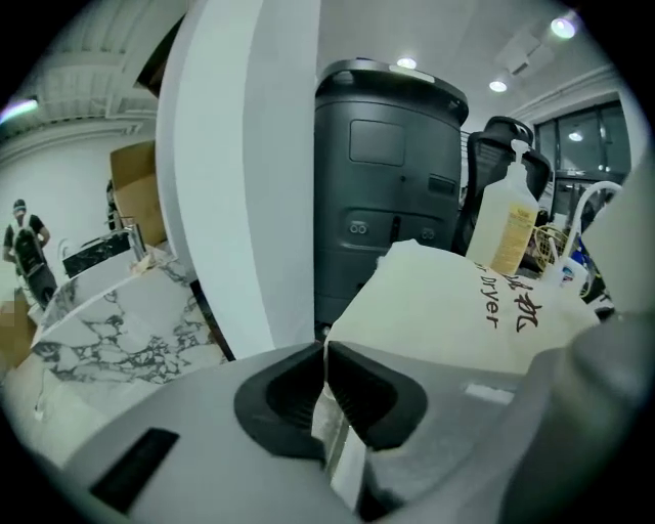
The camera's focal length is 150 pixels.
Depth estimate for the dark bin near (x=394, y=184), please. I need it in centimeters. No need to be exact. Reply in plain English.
Maybe 39 cm.

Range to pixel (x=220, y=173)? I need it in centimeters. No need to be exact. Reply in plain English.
Close to 18 cm.

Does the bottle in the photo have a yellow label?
Yes, the bottle has a yellow label.

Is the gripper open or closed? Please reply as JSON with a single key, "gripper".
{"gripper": "closed"}

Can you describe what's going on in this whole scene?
A gripper with black fingers is holding the edge of a cream cloth bag in a bright indoor room. Behind the bag are a tall dark container, a pump bottle with a yellow label and a black chair. To the left of a white pillar there is a marble-patterned surface, some cardboard, and a person in dark clothing further back.

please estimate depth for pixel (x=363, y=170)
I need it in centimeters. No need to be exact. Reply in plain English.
39 cm.

